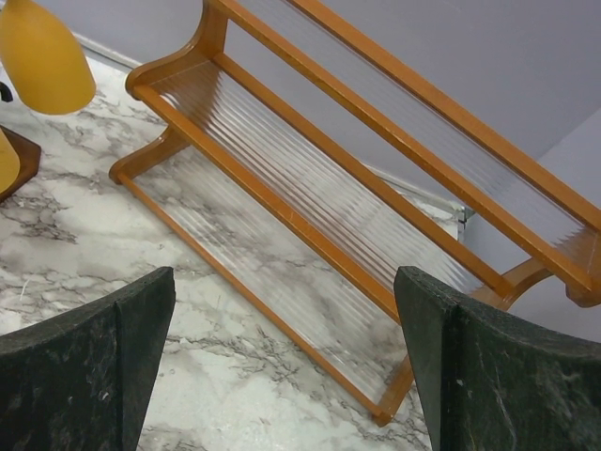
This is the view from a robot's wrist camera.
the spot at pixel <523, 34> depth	48.6 cm.
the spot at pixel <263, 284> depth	52.1 cm.
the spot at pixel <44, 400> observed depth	7.1 cm.
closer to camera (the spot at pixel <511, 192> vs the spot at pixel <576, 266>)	The spot at pixel <576, 266>.
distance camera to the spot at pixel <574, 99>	52.9 cm.
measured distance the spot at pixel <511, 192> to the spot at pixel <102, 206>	50.6 cm.
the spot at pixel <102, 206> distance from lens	51.0 cm.
